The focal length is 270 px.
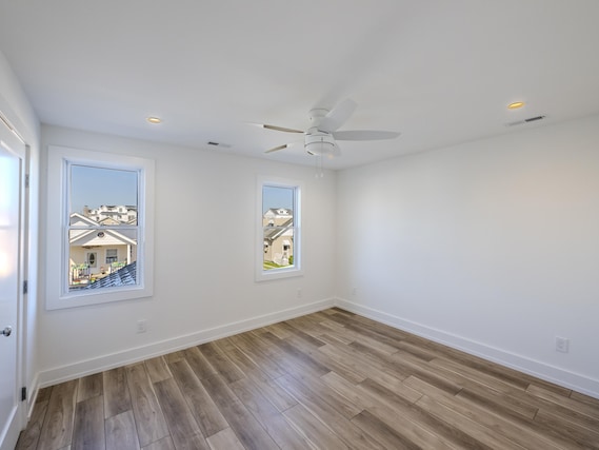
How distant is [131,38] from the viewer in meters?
1.45

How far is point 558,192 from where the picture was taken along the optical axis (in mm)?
2576

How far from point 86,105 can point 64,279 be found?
1742mm

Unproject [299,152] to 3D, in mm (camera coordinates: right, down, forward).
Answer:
(4, -984, 3636)

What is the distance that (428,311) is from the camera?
3.60 meters

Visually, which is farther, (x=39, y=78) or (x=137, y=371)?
(x=137, y=371)

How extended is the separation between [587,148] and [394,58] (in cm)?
225

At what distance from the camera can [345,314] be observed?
4.53 m

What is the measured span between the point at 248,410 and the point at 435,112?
300 centimetres

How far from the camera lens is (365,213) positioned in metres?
4.44

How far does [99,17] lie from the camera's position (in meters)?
1.31

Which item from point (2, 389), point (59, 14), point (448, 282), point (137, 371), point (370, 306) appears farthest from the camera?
point (370, 306)

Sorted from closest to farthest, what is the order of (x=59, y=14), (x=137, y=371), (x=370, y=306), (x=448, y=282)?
(x=59, y=14) < (x=137, y=371) < (x=448, y=282) < (x=370, y=306)

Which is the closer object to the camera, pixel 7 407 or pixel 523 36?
pixel 523 36

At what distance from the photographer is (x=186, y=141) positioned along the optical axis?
3207mm

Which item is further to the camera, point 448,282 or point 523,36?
point 448,282

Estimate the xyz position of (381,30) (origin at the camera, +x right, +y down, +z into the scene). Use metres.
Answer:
(0.42, -1.00, 1.37)

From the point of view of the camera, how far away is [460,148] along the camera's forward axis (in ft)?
10.7

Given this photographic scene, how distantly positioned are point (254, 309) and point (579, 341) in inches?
143

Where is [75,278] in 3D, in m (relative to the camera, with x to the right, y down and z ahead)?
(-2.37, 0.57, 2.87)

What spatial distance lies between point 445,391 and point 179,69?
339cm

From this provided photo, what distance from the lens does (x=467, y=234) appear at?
3.23 meters

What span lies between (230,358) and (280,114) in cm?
269
